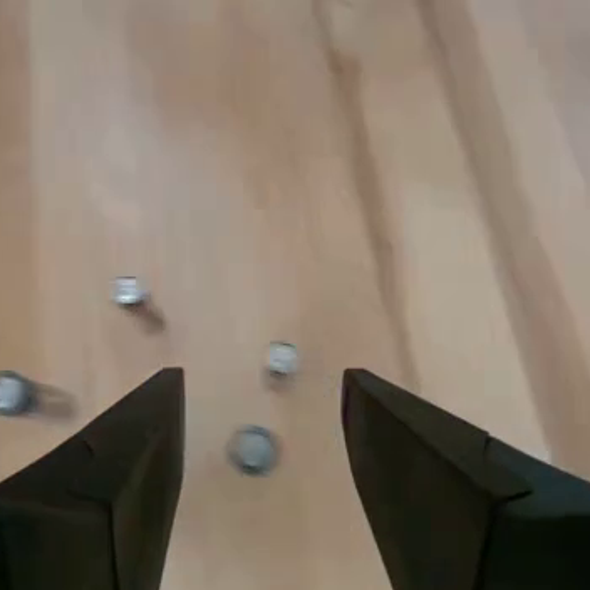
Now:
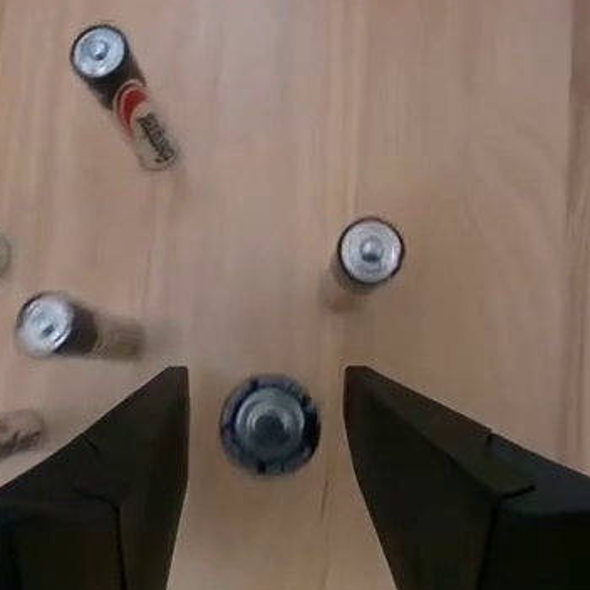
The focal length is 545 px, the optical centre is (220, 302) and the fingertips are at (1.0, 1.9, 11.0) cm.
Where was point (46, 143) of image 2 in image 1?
[84, 333]
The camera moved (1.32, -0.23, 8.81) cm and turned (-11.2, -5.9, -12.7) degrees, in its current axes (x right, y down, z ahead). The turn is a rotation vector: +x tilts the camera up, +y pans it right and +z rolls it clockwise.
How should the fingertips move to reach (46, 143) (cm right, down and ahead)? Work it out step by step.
In image 1: (84, 333)
Lens distortion: small
Without the rotation = (84, 333) rotated by (11.2, 5.9, 12.7) degrees = (149, 203)
Disparity in x = 149 - 46 = 103 px
Pixels from centre = 149 - 220 = -71 px
Depth = (focal length * move right - pixels from centre * move ahead) / disparity = (545 * 1.32 - (-71) * 8.81) / 103 = (719.4 - (-625.51)) / 103 = 1344.91 / 103 = 13.1 cm
Right of the camera = (x - centre x) * depth / focal length = (46 - 220) * 13.1 / 545 = -4.2 cm
Down from the camera = (y - centre y) * depth / focal length = (143 - 302) * 13.1 / 545 = -3.8 cm
From the fingertips = (right, down, depth) - fingertips = (-4.2, -3.8, 13.1) - (1.0, 1.9, 11.0) = (-5.2, -5.7, 2.1) cm
Would the fingertips close on that exact spot? no
